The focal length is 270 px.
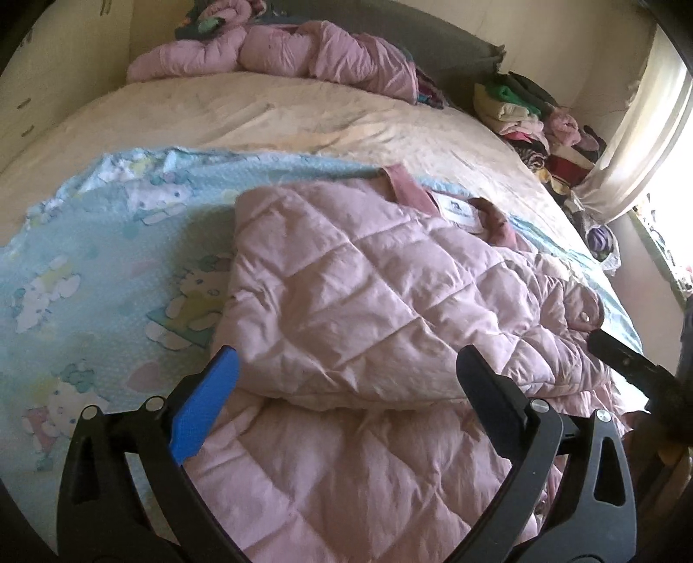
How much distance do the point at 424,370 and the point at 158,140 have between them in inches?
22.44

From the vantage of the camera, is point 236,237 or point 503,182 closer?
point 236,237

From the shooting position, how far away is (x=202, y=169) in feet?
0.927

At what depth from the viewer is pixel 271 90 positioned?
26.36 inches

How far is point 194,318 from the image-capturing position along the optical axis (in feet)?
0.638

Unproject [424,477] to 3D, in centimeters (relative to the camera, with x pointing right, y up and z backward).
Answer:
(5.1, -13.0, -13.1)

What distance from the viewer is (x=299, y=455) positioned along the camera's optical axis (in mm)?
127

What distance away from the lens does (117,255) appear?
0.661ft

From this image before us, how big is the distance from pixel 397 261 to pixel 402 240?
0.078ft

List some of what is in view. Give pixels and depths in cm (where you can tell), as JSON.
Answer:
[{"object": "pink quilted jacket", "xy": [368, 303], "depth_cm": 16.6}, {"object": "curtain", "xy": [641, 130]}, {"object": "light blue cartoon-print blanket", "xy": [108, 269]}, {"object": "cream-sheeted bed", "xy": [259, 113], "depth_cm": 51.5}]

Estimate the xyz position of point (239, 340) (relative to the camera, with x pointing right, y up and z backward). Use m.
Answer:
(-0.063, -0.038, -0.147)

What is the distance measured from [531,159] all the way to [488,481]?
162.4cm

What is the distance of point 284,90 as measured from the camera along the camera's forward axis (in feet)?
2.259

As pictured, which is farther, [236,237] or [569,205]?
[569,205]

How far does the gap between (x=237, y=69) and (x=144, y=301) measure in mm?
1151

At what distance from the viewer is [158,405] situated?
0.061m

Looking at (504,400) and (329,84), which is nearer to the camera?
(504,400)

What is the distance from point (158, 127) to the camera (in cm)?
41.2
